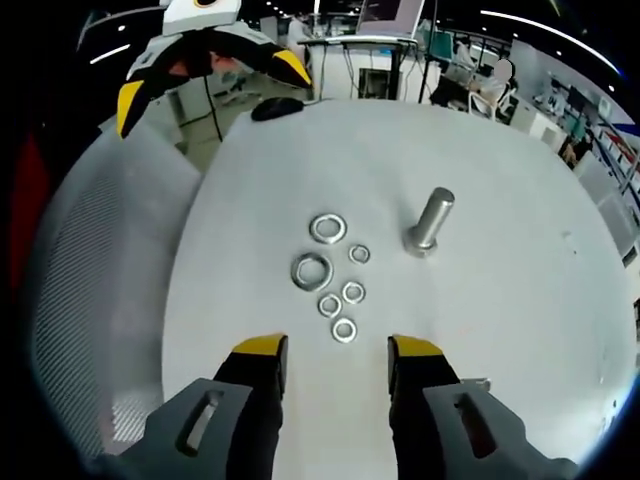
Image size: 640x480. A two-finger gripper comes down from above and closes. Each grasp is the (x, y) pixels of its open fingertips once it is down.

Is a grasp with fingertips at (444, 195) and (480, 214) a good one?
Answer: No

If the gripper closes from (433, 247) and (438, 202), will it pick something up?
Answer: Yes

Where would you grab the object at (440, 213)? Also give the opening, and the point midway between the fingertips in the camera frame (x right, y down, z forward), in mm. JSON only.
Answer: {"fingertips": [[413, 209], [449, 232]], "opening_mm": 36, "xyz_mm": [83, -19, 158]}

